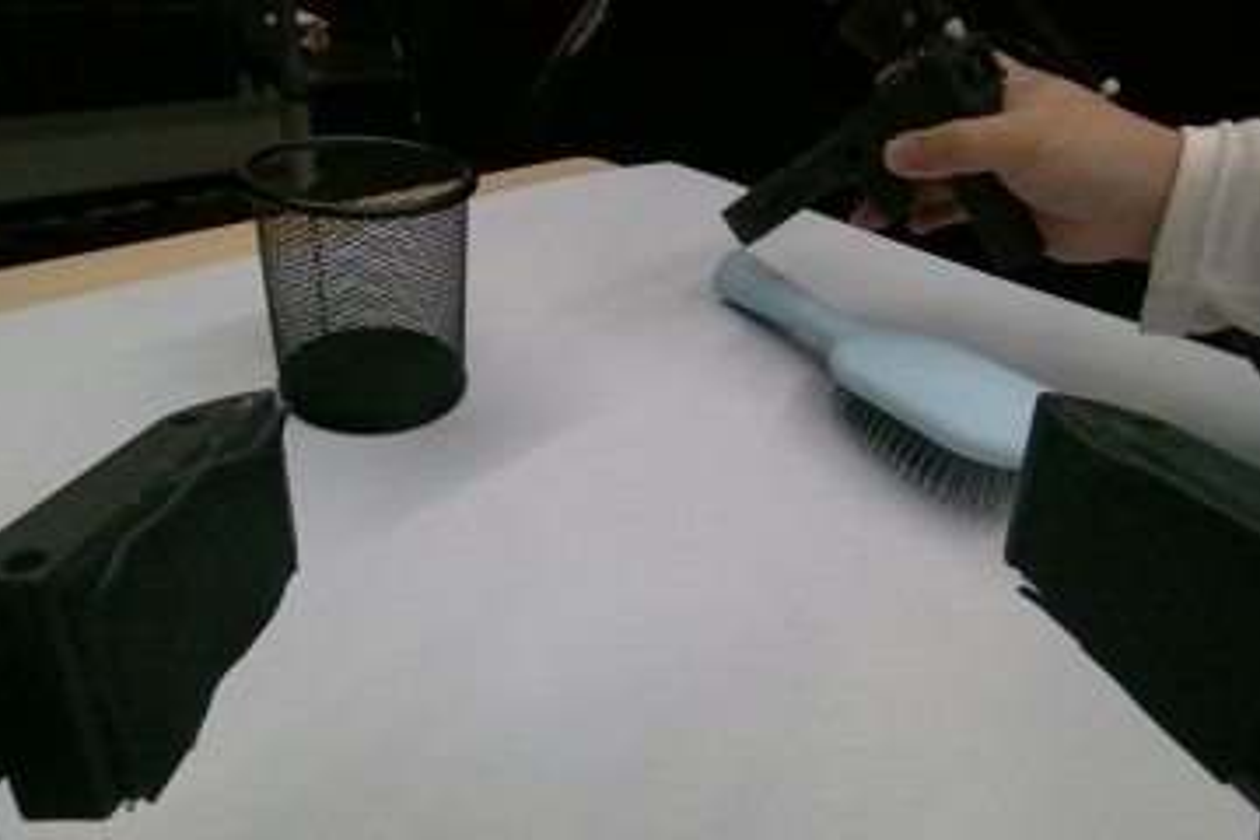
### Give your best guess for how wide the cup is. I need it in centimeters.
7.5 centimetres

